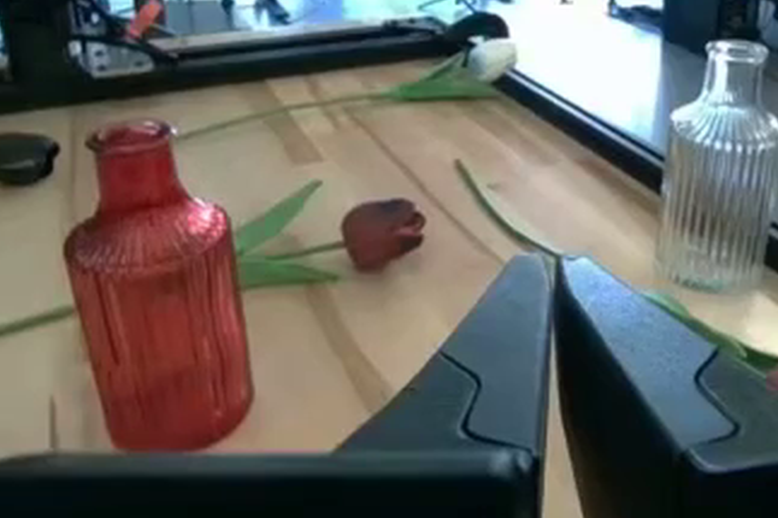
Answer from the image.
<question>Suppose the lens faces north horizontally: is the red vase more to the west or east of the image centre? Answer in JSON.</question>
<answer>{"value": "west"}</answer>
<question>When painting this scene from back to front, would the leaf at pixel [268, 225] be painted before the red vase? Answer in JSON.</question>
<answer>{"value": "yes"}</answer>
